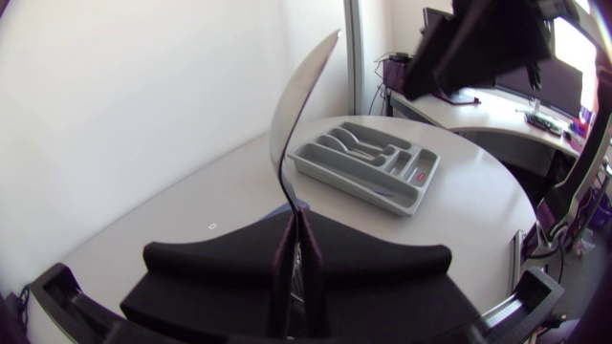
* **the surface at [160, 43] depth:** 47.2 cm.
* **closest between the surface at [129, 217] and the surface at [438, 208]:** The surface at [438, 208].
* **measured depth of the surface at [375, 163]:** 55.6 cm.
